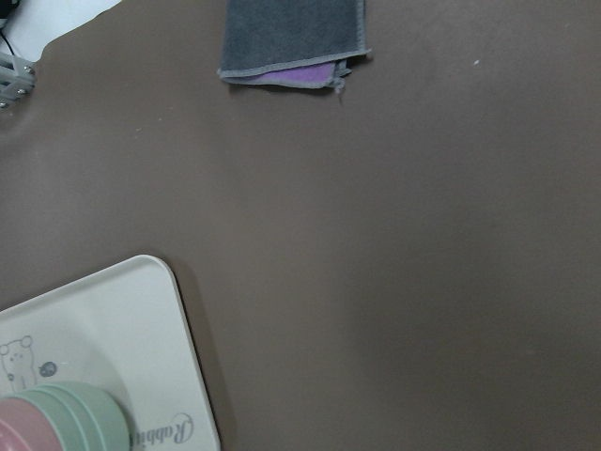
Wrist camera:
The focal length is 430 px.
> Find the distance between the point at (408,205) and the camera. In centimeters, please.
34.3
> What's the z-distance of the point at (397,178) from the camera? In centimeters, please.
34.6
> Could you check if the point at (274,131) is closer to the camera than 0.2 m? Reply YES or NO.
NO
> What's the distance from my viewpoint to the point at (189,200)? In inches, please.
16.4
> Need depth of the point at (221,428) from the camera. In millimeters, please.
402
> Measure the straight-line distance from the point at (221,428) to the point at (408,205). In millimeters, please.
266
